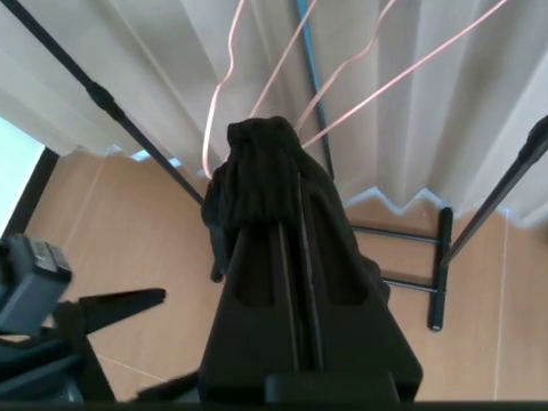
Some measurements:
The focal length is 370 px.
**Is pixel (x=536, y=329) out past 20 inches from the camera? Write 1 for yes and 0 for no.**
1

**Is pixel (x=493, y=344) out past 20 inches from the camera? Write 1 for yes and 0 for no.**
1

**Is pixel (x=478, y=176) out past 20 inches from the camera? Write 1 for yes and 0 for no.**
1

**Is pixel (x=351, y=85) out past 20 inches from the camera? Write 1 for yes and 0 for no.**
1

**Is pixel (x=475, y=191) out past 58 inches from the camera? Write 1 for yes and 0 for no.**
0

**Is pixel (x=446, y=209) out past 20 inches from the camera? Write 1 for yes and 0 for no.**
1

**camera to pixel (x=498, y=343) distance pls
Answer in inches.**
I'd estimate 44.3 inches.

**distance pixel (x=493, y=344) and pixel (x=446, y=209)
Answer in inches.**
I get 16.7 inches.

